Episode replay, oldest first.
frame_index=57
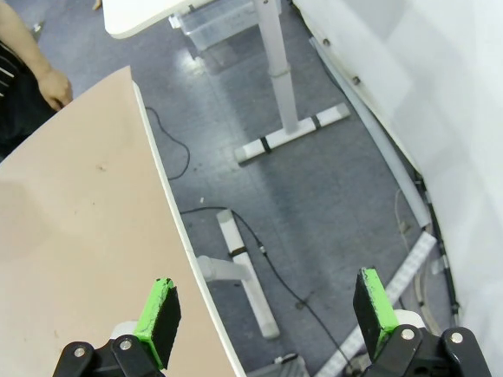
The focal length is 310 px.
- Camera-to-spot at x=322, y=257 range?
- 40.5in
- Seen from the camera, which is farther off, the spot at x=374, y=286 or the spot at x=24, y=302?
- The spot at x=24, y=302
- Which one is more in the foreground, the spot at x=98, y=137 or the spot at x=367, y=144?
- The spot at x=98, y=137
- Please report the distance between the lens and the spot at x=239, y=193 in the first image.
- 46.0in
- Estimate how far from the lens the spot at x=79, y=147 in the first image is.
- 15.1in
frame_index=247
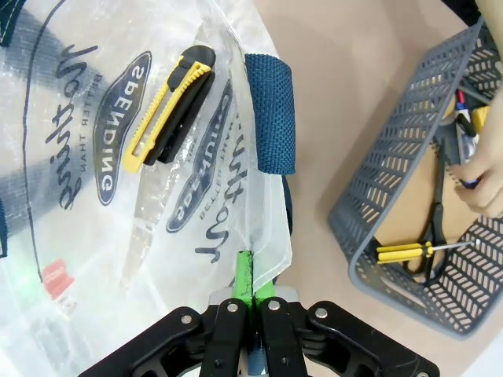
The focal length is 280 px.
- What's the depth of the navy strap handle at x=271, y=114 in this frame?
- 5.1in
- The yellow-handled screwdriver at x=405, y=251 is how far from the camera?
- 11.4in
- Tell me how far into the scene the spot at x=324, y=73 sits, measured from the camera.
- 10.8in
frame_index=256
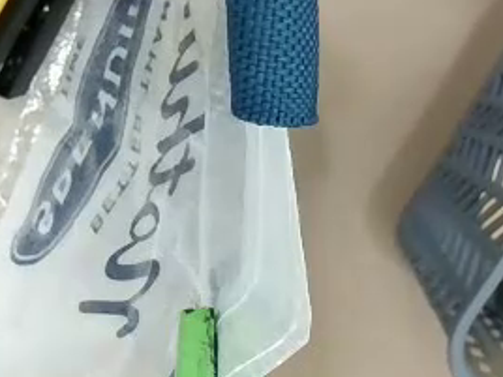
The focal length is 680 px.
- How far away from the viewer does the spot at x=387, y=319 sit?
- 12.9in
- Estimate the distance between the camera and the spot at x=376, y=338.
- 12.9in
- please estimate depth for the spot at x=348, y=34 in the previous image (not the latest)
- 10.4in
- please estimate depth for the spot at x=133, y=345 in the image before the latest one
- 3.1in
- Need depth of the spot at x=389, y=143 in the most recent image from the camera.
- 12.1in
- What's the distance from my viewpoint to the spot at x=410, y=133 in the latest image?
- 12.0in
